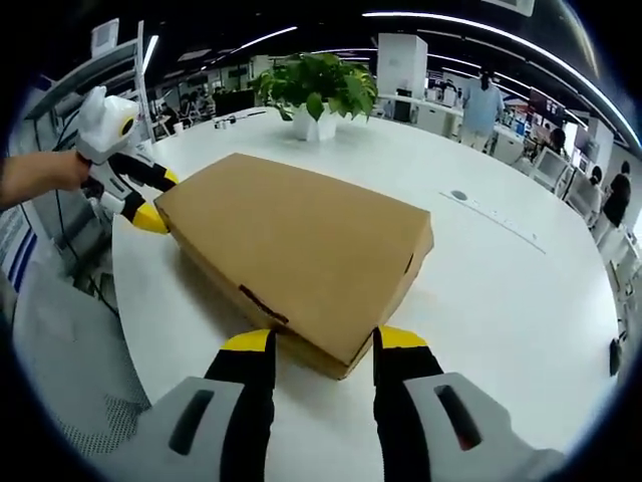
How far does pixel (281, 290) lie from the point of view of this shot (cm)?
About 12.2 cm
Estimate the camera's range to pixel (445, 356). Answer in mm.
About 161 mm
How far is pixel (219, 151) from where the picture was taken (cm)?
About 61.3 cm
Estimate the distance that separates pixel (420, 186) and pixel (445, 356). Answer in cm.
About 34.5 cm
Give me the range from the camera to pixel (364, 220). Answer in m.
About 0.165 m
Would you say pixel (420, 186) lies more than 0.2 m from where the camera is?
Yes
